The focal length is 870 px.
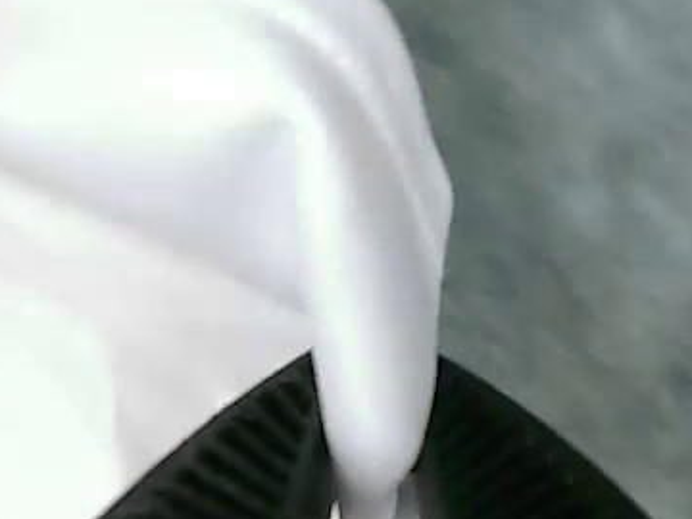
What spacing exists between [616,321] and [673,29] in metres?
0.05

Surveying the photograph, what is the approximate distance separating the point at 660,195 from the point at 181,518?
0.09 m

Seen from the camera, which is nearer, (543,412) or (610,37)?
(610,37)

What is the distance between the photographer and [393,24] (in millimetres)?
131

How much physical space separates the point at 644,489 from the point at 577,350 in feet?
0.12

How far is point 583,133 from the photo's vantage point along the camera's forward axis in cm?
13.6

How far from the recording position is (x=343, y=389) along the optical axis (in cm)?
11.6

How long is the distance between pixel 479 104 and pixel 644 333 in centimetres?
5.2

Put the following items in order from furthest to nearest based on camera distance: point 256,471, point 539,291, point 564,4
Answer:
point 539,291, point 564,4, point 256,471

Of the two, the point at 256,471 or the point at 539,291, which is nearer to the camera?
the point at 256,471

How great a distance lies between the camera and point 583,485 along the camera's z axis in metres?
0.10

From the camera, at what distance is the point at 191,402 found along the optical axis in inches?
6.51

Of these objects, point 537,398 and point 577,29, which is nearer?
point 577,29

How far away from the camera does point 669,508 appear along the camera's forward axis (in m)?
0.17

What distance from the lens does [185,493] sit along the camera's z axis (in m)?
0.10

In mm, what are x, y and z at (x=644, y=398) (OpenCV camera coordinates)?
(56, 26, 159)

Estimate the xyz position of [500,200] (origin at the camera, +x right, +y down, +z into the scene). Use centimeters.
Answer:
(2.6, -1.0, 14.3)

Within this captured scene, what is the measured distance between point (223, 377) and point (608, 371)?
7.0 centimetres

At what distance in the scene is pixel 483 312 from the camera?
154 millimetres

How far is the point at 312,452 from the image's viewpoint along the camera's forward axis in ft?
0.36

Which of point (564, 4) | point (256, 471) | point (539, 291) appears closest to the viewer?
point (256, 471)

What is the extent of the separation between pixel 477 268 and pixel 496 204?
12 millimetres

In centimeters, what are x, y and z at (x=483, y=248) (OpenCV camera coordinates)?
(2.3, -0.2, 14.8)
